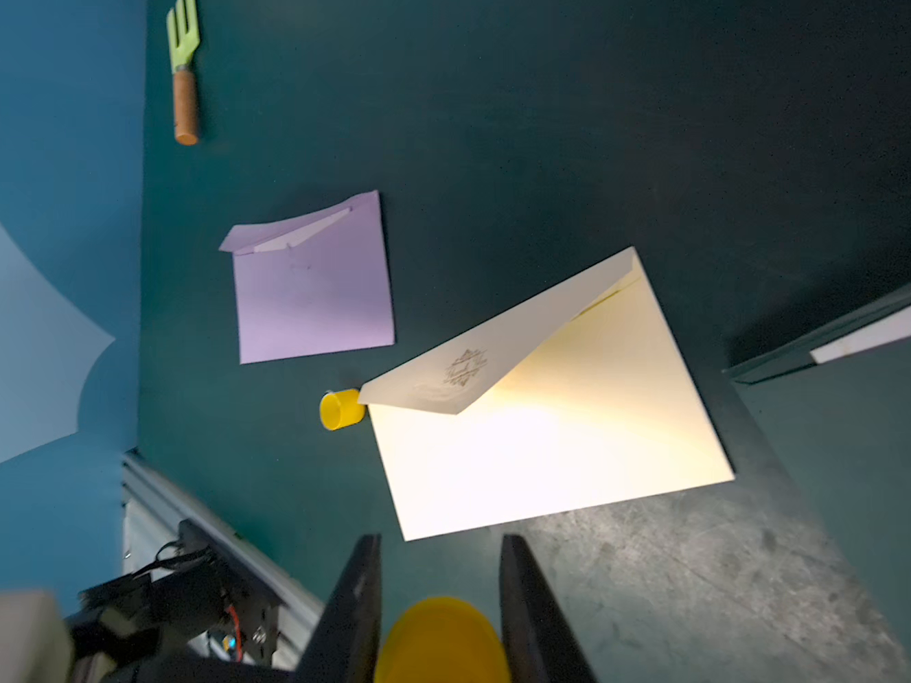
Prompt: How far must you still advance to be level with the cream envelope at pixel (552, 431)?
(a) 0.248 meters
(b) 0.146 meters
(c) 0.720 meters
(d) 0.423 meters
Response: (b) 0.146 meters

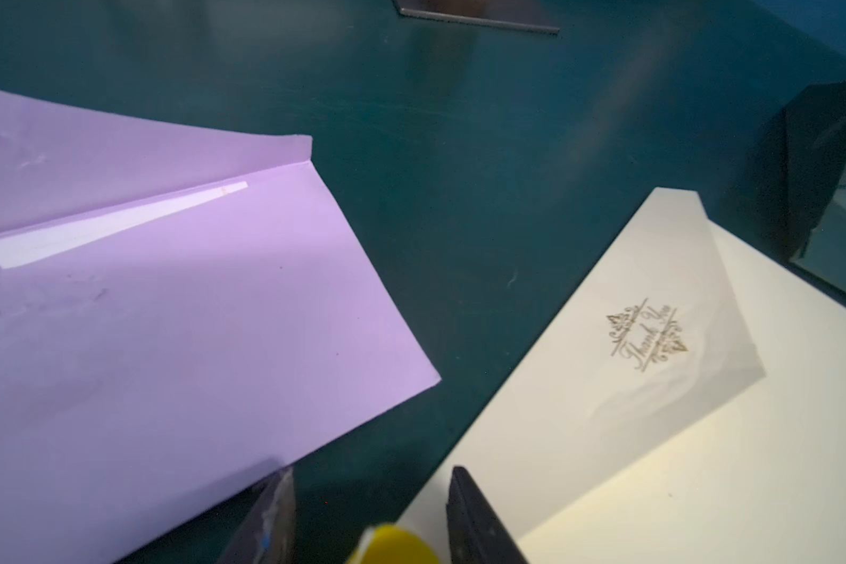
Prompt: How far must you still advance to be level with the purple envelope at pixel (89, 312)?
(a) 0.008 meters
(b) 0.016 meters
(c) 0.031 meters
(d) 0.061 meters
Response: (c) 0.031 meters

